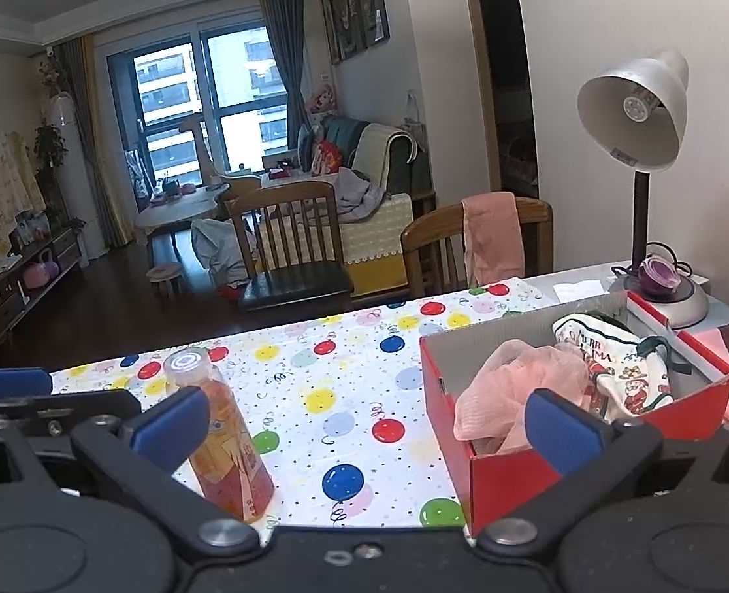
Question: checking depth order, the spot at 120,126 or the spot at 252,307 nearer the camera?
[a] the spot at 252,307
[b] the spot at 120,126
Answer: a

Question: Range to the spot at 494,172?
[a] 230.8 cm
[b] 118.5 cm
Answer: a

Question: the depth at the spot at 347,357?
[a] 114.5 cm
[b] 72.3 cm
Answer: b

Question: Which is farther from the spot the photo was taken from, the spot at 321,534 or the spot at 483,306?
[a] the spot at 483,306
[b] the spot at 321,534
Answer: a

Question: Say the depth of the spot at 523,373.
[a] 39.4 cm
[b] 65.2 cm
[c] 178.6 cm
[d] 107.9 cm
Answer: a

